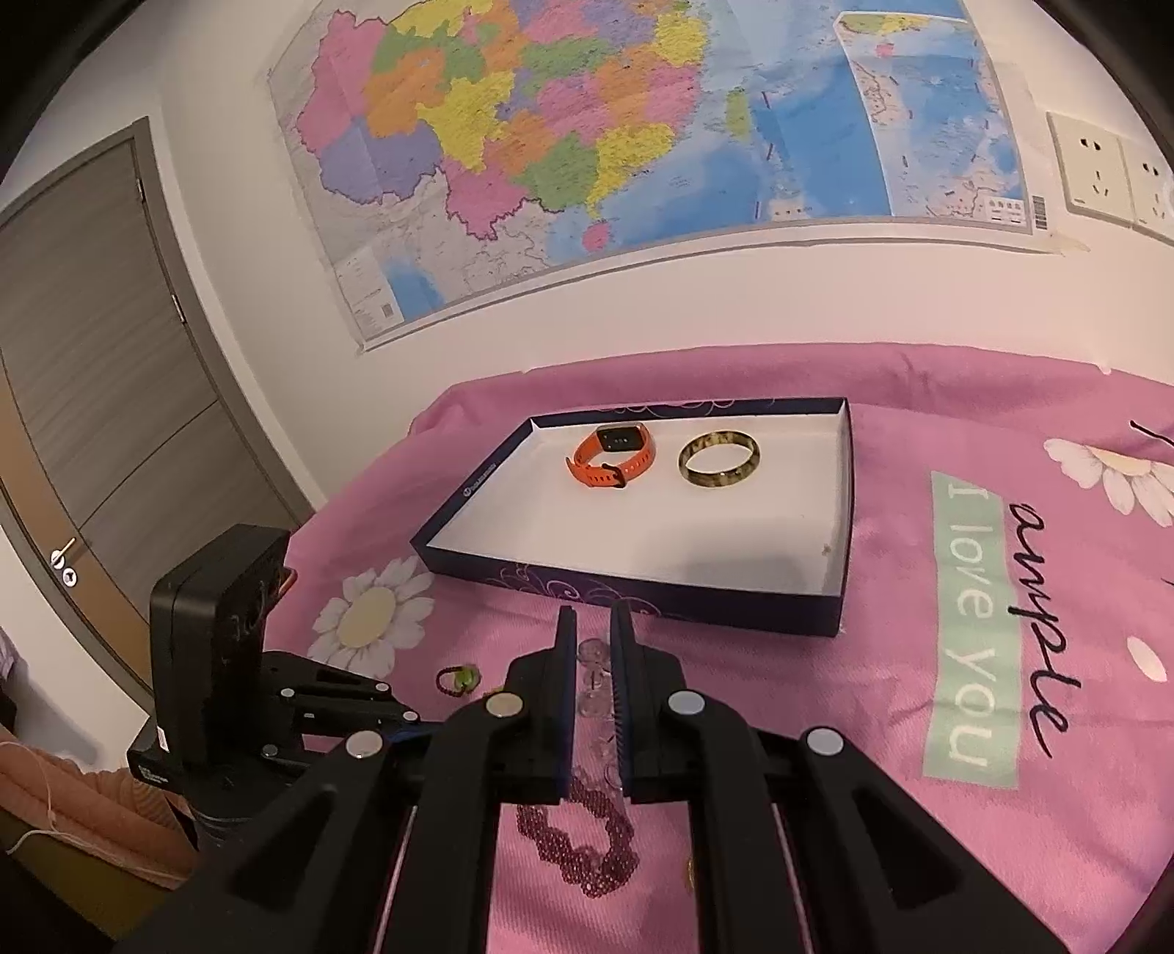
would the map travel farther from the camera or closer to it on its way to the box at (752, 555)?
Answer: Closer.
In the image, is the orange watch down or up with respect to the map?
Answer: Down.
If the box at (752, 555) stays put, which way does the map go to reach it, right or left?
Answer: Right.
hey, quick one: if someone slid the orange watch over to the box at (752, 555), would it be getting closer to the camera or farther from it?
Answer: Closer.
Does the orange watch measure more than 4 inches in width? Write 1 for yes and 0 for no.
Answer: 0
As seen in the frame, should the box at (752, 555) be carried up or down to reach the map?
Answer: Up.
